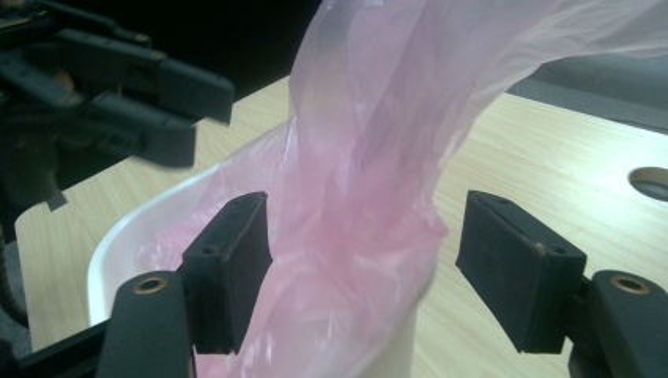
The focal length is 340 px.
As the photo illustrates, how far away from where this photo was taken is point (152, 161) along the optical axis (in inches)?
5.93

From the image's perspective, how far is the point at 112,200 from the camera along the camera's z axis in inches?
17.50

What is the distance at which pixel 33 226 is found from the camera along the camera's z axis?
17.04 inches

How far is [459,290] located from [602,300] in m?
0.23

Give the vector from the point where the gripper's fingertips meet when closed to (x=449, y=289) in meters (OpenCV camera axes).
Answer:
(0.087, 0.076, 0.169)

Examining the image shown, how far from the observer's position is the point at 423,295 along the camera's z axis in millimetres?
261

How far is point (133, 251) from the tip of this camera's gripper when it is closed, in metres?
0.13

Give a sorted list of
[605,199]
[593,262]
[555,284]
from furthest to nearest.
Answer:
1. [605,199]
2. [593,262]
3. [555,284]

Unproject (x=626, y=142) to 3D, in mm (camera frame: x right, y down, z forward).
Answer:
(321, -51, 373)

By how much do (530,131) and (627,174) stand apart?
10.7 cm

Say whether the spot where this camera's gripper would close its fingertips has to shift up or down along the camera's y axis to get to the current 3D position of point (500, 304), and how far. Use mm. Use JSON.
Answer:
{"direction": "down", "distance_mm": 21}

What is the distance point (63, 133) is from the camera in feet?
0.46

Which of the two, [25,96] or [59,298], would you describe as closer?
[25,96]

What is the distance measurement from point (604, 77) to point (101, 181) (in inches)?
80.75

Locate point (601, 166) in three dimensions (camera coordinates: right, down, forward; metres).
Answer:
(0.278, -0.024, 0.352)

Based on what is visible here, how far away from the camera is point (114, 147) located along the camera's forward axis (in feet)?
0.48

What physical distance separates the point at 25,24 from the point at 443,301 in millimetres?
309

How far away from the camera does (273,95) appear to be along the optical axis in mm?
588

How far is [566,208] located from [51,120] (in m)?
0.38

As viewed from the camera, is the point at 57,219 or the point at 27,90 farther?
the point at 57,219

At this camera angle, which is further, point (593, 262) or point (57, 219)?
point (57, 219)

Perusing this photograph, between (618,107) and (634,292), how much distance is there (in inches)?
72.61

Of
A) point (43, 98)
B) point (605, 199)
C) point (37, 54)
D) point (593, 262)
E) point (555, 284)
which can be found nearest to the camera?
point (555, 284)

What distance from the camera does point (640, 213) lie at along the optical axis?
304 millimetres

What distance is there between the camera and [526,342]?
7.3cm

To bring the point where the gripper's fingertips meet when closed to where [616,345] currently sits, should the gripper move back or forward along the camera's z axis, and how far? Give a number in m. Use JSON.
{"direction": "back", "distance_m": 0.061}

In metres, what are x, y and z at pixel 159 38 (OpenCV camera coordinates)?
(-0.365, -0.316, 0.715)
